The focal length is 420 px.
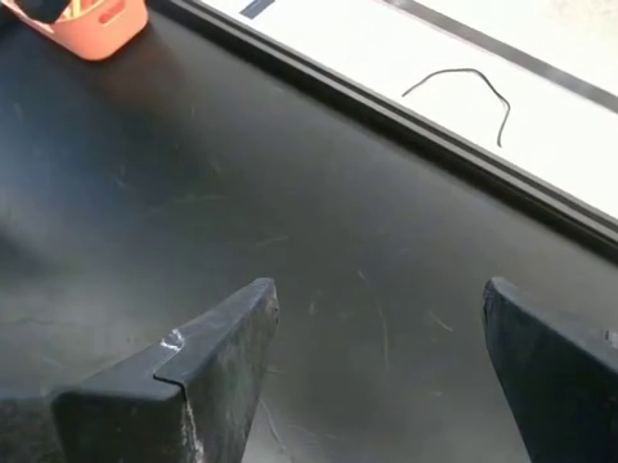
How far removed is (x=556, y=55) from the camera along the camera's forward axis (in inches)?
58.49

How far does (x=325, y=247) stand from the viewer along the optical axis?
1.149ft

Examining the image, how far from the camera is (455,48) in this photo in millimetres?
1541

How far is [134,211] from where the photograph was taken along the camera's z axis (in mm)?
383

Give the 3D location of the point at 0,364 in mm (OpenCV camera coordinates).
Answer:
(-233, 101, 339)

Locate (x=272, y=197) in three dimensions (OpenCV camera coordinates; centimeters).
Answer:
(-3.1, -3.0, 37.5)

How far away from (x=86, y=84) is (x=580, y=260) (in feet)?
1.644

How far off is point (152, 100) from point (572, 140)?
137.5 centimetres

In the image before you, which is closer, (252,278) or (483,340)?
(483,340)

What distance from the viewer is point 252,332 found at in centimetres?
8.7

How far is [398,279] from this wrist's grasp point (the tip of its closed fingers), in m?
0.231

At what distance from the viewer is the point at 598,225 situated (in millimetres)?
320

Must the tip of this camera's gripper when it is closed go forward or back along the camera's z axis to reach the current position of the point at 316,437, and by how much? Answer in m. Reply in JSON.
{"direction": "forward", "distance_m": 0.185}

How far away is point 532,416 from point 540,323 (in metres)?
0.020

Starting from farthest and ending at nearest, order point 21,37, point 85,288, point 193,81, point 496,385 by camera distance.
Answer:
point 21,37
point 193,81
point 85,288
point 496,385

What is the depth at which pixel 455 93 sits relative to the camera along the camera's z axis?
144.5cm

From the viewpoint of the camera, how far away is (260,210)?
1.217 ft

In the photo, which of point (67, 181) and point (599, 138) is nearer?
point (67, 181)

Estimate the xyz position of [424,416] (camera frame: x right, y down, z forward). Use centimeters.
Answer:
(8.2, 13.1, 29.0)

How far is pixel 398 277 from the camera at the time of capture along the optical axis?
13.10 inches

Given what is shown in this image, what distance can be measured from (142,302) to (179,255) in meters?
0.047

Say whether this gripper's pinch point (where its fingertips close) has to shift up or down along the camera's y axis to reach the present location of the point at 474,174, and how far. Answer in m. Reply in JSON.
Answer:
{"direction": "up", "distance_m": 0.069}

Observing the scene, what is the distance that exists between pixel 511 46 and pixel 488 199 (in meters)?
1.488

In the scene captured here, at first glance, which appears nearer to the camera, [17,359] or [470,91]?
[17,359]

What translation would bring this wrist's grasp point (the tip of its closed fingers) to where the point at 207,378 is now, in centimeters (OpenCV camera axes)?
(-3.6, 0.4, -4.1)

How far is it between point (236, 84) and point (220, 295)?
220 millimetres

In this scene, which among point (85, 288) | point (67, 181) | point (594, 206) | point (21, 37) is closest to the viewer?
point (594, 206)
